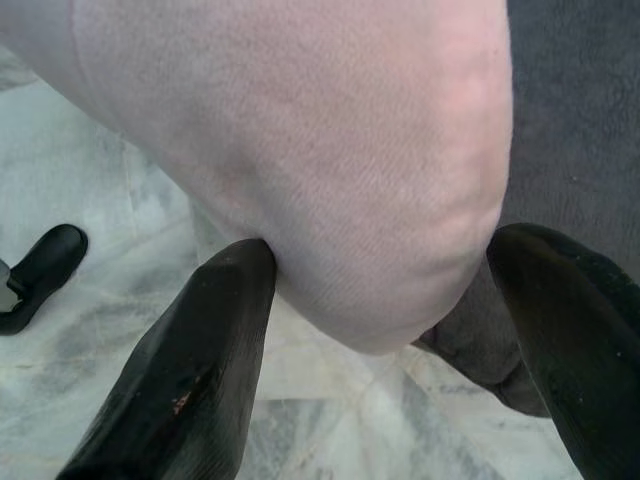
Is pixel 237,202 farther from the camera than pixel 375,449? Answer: no
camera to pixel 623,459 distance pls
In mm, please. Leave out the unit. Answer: 59
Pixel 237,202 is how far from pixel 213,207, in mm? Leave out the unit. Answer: 10
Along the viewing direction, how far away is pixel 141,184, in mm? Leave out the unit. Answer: 652
